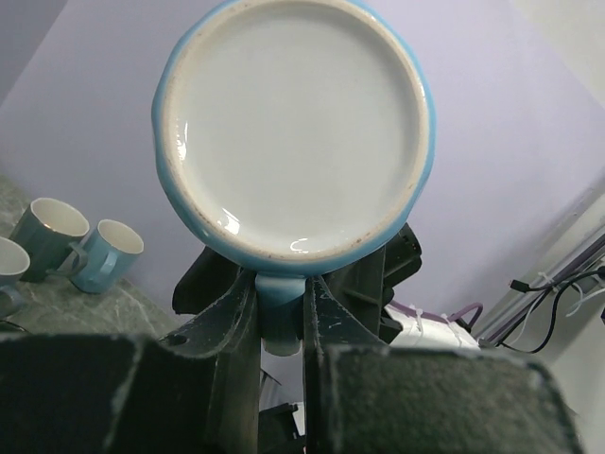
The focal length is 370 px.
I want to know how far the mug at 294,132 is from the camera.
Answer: 96 millimeters
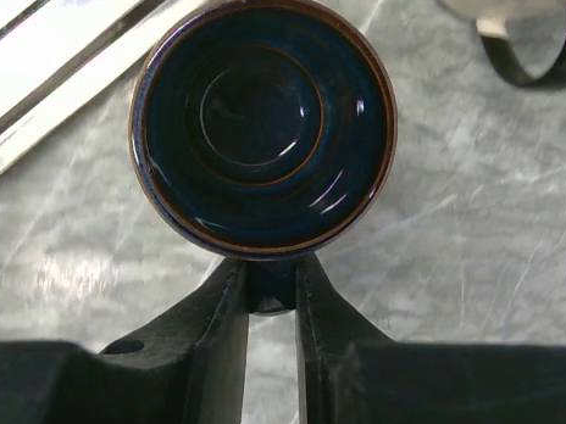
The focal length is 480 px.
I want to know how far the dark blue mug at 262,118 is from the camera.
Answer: 139 millimeters
